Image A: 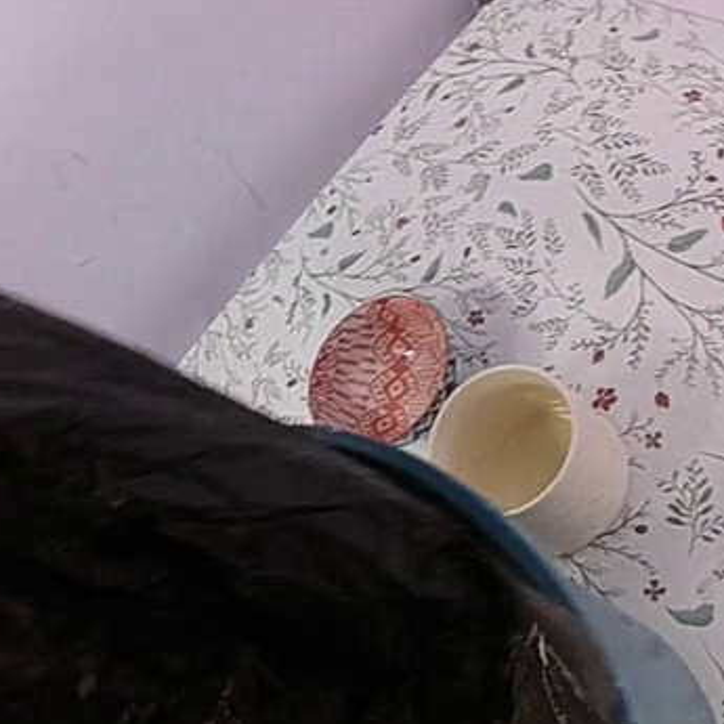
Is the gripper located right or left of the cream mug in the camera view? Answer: left
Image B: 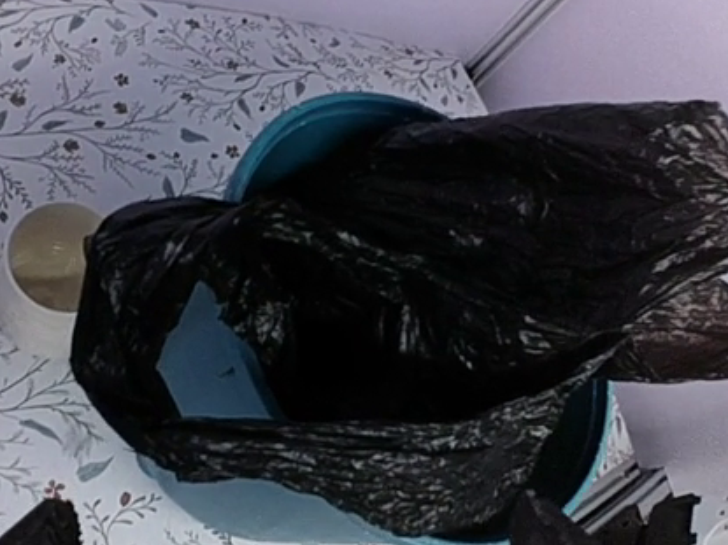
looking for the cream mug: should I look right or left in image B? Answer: left
